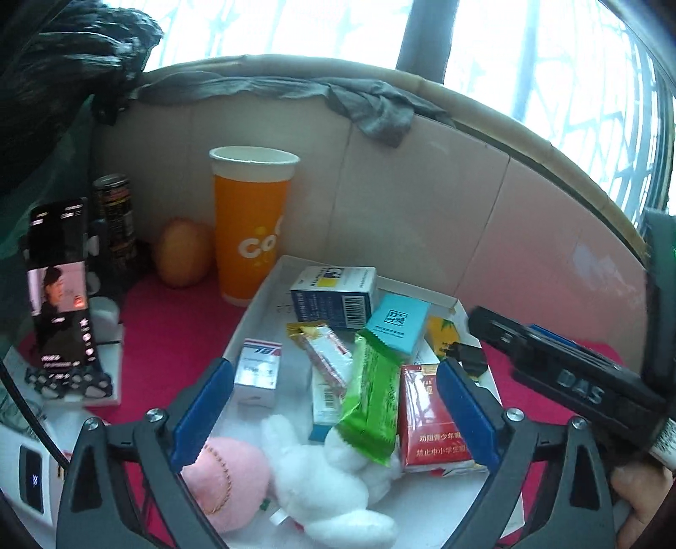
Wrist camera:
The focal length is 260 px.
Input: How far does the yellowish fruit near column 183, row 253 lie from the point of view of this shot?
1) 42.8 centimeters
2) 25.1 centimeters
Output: 2
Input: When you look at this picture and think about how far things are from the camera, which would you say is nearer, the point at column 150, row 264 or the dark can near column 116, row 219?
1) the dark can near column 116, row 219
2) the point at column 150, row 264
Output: 1
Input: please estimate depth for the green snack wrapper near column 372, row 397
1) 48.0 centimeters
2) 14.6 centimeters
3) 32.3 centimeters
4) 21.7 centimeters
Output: 2
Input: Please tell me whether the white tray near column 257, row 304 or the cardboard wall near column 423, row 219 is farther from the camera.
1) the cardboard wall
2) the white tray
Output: 1
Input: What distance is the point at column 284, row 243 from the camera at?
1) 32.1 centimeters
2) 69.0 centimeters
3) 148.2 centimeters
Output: 1
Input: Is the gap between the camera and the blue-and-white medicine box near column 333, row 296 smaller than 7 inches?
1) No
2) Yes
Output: 1
